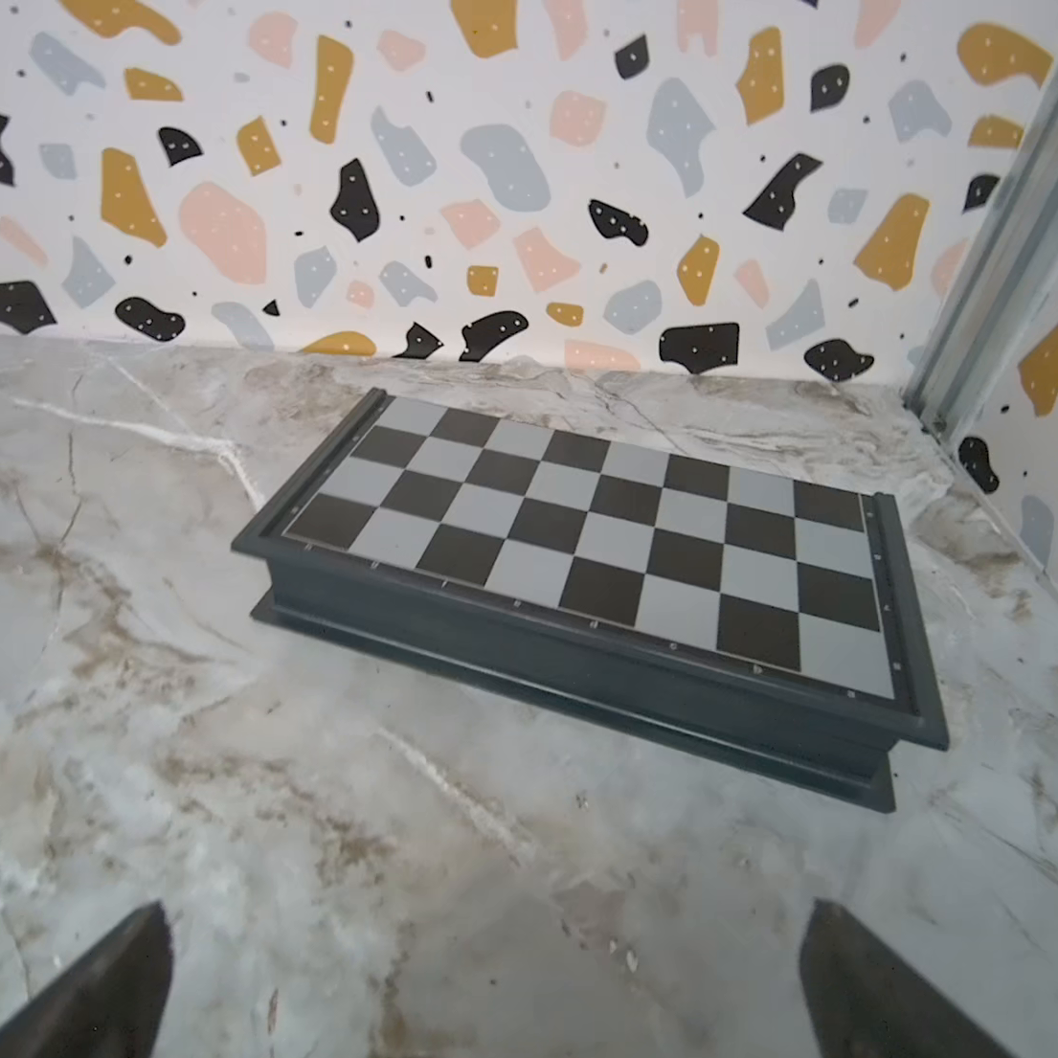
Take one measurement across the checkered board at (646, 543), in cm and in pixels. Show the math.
Real span ≈ 22.2 cm
Opposite edges: (334, 466), (881, 602)
Apparent span = √((881 − 334)² + (602 − 466)²) = 564 px
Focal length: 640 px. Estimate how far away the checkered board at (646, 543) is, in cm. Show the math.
Depth = focal length × real span / apparent span = 640 × 22.2 / 564 = 25.2 cm
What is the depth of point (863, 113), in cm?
37.1
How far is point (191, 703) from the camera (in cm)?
23.8
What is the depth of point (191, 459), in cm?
34.7
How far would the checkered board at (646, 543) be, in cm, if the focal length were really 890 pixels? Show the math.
Depth = focal length × real span / apparent span = 890 × 22.2 / 564 = 35.0 cm
